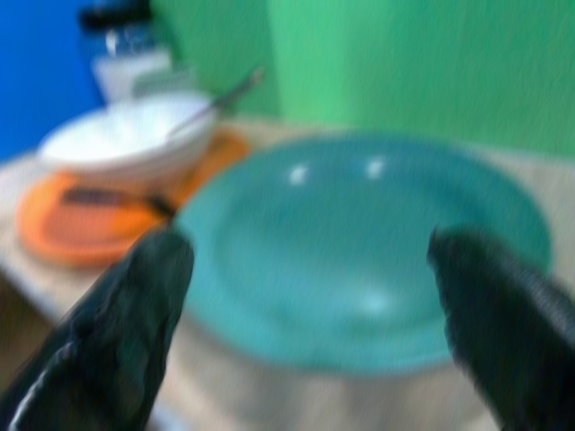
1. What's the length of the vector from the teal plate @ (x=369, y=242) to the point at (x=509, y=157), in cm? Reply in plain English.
Roughly 18.4 cm.
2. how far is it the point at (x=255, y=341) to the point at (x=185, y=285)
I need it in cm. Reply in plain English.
I get 10.3 cm.
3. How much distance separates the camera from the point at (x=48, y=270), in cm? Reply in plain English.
The depth is 29.0 cm.
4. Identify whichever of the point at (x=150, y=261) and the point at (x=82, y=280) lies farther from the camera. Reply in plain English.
The point at (x=82, y=280) is the more distant one.
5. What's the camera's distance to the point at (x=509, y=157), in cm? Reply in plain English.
33.0 cm or so.
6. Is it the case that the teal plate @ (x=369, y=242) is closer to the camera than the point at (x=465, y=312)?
no
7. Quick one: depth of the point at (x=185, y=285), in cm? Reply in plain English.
Maybe 8.7 cm.
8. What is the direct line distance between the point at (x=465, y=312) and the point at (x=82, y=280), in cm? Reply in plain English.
Around 27.5 cm, point to point.
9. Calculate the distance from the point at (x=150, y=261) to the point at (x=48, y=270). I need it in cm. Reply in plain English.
They're about 27.6 cm apart.
